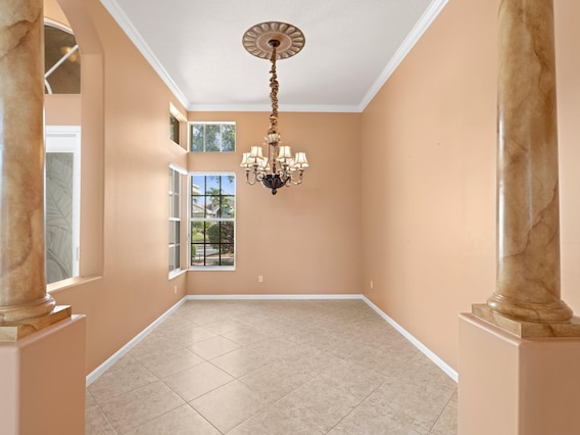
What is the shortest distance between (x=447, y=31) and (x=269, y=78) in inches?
90.8

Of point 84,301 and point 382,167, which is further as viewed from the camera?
point 382,167

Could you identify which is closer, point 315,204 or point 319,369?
point 319,369

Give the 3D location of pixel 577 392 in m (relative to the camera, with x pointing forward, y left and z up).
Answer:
(1.13, -1.10, -0.67)

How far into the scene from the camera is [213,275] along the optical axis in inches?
201

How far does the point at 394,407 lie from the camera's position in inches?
83.1

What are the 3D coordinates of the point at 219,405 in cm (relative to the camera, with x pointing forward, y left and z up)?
(207, 53, -140)

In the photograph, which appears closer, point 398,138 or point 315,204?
point 398,138

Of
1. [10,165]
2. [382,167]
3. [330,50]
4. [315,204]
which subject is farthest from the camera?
[315,204]

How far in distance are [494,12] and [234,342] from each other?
379 centimetres

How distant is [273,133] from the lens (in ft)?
10.6

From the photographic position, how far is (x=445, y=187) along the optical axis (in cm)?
273

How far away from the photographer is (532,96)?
1262 mm

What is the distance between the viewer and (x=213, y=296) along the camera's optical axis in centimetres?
509

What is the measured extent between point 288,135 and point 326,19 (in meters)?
2.37

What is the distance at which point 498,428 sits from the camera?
1192mm

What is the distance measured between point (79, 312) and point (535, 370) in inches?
114

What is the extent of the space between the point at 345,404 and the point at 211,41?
3891 millimetres

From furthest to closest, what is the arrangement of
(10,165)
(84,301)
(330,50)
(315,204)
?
1. (315,204)
2. (330,50)
3. (84,301)
4. (10,165)

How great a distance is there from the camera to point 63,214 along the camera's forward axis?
2904 mm

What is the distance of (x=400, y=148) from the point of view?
3703 millimetres

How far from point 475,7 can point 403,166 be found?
1664mm

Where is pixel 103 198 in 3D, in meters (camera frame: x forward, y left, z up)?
(2.56, 1.75, 0.18)
